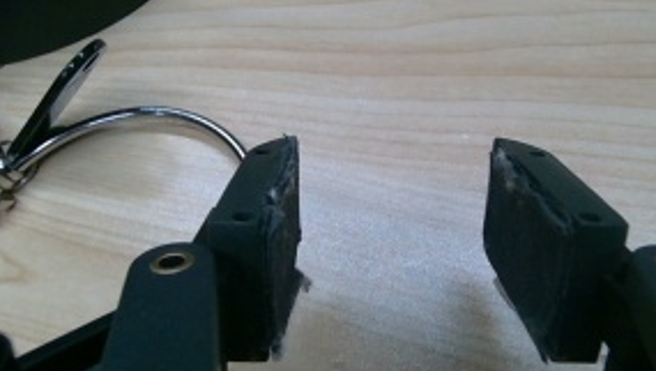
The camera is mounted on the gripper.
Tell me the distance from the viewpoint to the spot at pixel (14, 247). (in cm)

14.1

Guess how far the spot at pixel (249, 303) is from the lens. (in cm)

7.6

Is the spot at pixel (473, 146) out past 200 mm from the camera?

No

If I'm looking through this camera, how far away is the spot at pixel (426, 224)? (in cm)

13.0

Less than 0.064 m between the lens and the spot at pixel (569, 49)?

No

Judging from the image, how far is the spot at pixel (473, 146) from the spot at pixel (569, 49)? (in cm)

5.1

